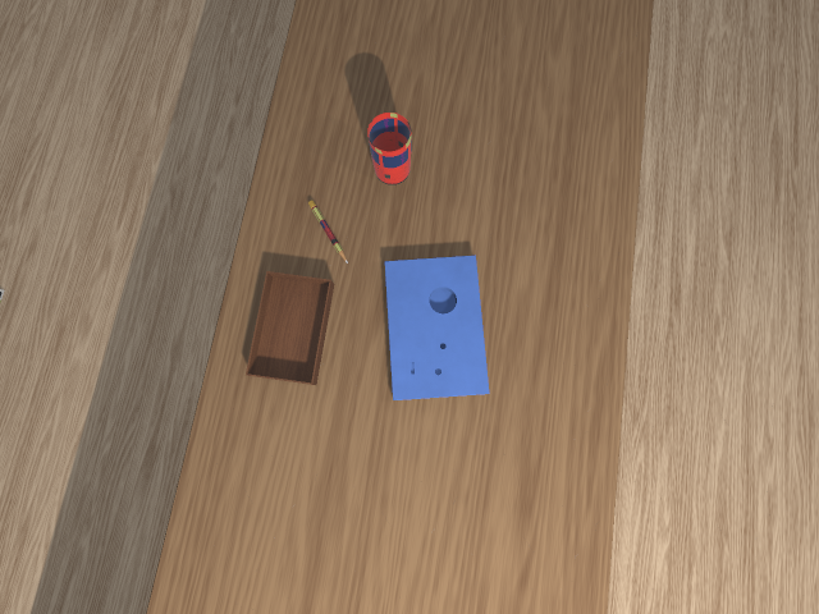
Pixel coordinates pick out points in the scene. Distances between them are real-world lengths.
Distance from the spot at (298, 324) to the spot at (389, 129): 12.1 inches
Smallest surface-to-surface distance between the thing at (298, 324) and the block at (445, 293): 3.0 inches
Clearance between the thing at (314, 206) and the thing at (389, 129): 4.0 inches
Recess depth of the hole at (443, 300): 0.6 inches
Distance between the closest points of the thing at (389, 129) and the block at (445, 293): 5.0 inches
